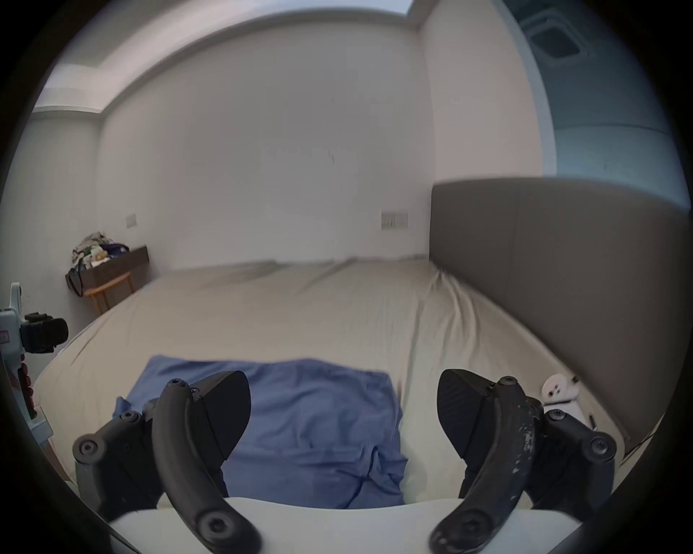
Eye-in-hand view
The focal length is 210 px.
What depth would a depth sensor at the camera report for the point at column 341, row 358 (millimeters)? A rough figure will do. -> 496
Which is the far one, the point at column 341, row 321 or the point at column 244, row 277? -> point at column 244, row 277
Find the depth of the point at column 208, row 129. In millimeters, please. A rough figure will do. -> 948
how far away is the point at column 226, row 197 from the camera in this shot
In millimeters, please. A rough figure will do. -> 1142
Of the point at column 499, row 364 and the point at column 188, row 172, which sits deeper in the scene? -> point at column 188, row 172
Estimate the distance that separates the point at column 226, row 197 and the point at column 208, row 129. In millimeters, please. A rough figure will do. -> 548
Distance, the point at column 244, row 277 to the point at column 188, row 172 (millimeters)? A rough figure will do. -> 924
